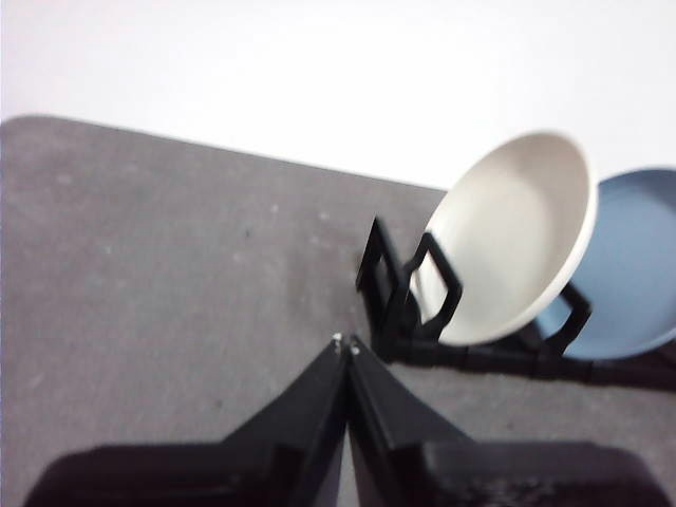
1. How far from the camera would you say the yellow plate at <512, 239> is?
42.6 cm
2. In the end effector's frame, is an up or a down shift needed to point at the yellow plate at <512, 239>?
down
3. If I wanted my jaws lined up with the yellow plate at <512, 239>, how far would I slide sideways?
right 14.8 cm
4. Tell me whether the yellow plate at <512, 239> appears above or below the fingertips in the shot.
above
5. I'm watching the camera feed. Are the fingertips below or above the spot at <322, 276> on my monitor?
below
